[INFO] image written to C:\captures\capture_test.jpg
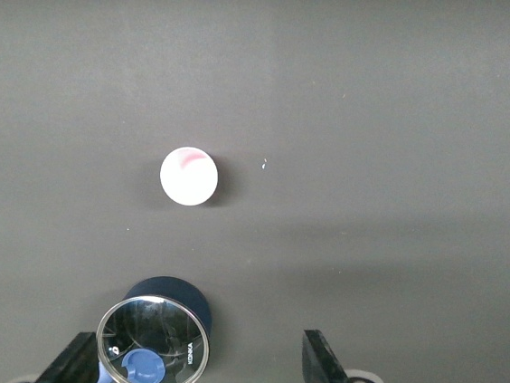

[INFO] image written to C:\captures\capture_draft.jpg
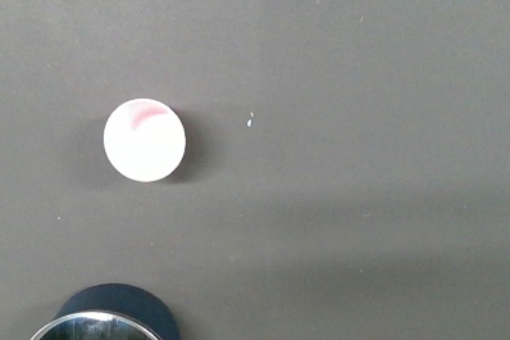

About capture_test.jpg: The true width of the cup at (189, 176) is 3.0 in.
